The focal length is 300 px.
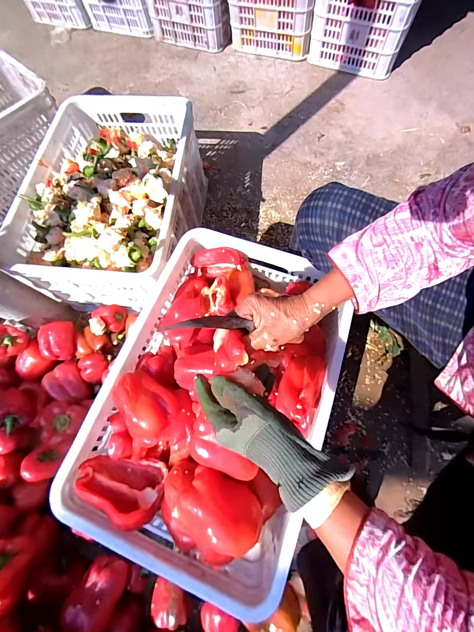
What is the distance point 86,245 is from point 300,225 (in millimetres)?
434

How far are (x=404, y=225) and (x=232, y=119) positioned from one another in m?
0.978

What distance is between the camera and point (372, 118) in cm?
101.7

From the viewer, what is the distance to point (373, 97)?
1053 mm

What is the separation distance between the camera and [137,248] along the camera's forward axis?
1.781 feet

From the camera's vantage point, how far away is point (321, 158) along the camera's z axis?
97.6 cm

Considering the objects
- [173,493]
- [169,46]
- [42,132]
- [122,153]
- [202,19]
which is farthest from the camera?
[169,46]

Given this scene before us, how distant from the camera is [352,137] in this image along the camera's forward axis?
0.997m

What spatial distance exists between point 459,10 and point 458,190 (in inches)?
63.15

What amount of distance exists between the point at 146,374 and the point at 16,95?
3.909ft

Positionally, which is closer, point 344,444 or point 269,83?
point 344,444

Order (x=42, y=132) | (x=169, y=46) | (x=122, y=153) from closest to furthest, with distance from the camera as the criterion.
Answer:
1. (x=122, y=153)
2. (x=42, y=132)
3. (x=169, y=46)

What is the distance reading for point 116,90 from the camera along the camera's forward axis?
115.3cm

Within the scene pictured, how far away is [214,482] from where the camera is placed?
46.8 centimetres

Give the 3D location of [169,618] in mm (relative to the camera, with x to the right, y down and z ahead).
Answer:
(-124, 549, 642)

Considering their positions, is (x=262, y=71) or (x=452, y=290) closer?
(x=452, y=290)

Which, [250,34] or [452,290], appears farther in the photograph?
[250,34]

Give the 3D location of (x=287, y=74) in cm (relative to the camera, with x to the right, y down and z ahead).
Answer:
(21.7, -104.3, 114.1)

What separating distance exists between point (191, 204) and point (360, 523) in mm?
741

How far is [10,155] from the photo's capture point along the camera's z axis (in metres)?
0.871

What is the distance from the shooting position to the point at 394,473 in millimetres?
718

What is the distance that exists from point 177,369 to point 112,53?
1.496 meters

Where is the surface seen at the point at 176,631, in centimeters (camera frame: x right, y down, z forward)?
(-11.1, 57.5, 64.8)
